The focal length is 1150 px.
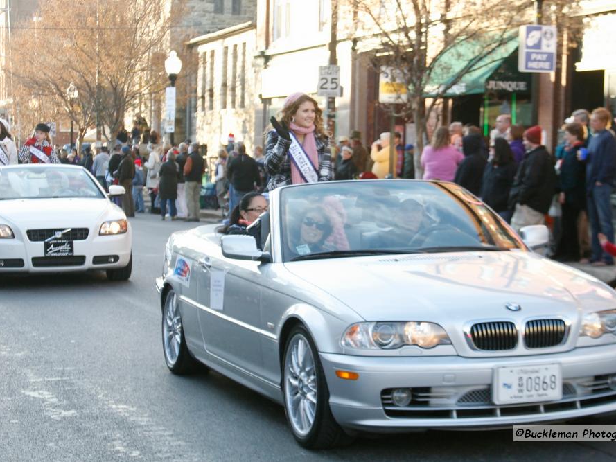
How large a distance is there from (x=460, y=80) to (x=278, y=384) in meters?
17.9

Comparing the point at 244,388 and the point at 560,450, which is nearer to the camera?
the point at 560,450

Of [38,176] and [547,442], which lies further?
[38,176]

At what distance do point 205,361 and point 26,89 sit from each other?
1919 inches

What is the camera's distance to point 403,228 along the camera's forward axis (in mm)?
6683

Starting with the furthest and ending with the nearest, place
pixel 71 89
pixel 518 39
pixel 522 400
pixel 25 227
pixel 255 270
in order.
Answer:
pixel 71 89
pixel 518 39
pixel 25 227
pixel 255 270
pixel 522 400

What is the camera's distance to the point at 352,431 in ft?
18.4

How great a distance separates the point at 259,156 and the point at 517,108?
662 centimetres

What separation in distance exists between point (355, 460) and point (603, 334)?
137cm

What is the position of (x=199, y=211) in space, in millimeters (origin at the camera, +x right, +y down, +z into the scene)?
(-2626, -468, 27754)

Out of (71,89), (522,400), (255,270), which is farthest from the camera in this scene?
(71,89)

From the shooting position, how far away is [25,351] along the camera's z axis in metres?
9.14

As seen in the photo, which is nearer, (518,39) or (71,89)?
(518,39)

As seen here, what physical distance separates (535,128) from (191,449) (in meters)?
9.38

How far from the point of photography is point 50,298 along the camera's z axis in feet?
41.1

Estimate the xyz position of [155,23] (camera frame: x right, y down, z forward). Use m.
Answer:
(-6.03, -8.19, 45.48)

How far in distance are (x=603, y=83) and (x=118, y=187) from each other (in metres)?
10.8

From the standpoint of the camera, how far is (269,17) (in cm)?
3972

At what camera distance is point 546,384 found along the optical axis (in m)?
5.33

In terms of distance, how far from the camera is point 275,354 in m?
6.19

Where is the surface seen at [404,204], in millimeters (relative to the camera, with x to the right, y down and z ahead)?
(571, -156, 6816)

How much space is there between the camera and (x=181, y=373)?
8.08m

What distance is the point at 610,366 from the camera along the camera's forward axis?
5.54m
